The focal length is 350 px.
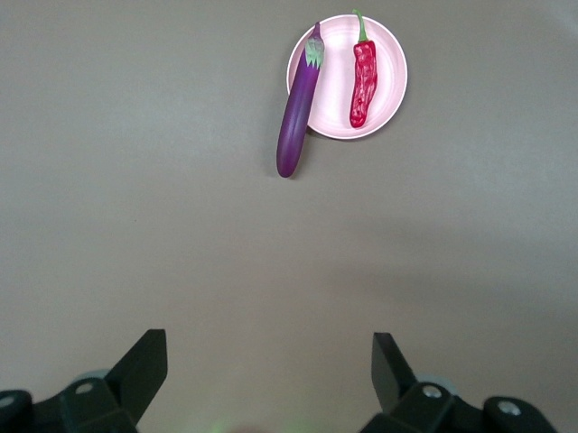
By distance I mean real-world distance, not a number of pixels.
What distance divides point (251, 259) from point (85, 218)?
326mm

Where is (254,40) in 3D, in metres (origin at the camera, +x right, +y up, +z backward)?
(-0.065, 0.312, -0.601)

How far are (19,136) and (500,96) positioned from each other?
0.865 m

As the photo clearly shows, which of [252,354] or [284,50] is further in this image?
[252,354]

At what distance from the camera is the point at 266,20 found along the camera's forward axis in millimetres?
595

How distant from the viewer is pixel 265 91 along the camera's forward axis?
612 millimetres

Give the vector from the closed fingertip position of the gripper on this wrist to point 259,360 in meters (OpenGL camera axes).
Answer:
(-0.053, -0.212, -0.518)

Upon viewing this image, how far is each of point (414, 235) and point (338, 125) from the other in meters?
0.240

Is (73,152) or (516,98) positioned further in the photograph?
(73,152)

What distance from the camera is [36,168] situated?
0.650 m

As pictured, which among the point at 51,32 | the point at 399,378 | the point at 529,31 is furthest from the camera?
the point at 51,32

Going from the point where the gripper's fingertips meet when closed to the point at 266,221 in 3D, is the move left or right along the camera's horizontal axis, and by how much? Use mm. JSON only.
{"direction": "left", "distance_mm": 35}

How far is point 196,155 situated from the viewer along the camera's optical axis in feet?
2.076

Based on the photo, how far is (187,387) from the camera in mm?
699

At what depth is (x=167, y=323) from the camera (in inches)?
26.83

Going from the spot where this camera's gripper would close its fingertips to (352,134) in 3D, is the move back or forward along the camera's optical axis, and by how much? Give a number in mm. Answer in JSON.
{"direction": "forward", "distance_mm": 430}

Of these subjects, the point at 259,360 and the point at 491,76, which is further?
the point at 259,360

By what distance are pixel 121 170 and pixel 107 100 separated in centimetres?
12.6

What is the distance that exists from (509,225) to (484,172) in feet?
0.351

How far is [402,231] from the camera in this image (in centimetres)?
63.2

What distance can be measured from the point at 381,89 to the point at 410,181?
0.167m

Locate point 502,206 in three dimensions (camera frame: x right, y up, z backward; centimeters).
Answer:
(37.4, 2.5, -61.6)

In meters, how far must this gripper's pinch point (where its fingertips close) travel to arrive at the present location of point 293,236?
0.481

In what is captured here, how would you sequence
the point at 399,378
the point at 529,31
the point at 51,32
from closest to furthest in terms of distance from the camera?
the point at 399,378 → the point at 529,31 → the point at 51,32

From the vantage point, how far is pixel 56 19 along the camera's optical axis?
611 mm

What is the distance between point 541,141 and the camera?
0.598 m

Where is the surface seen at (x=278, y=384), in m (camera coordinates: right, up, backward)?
(-0.026, -0.324, -0.687)
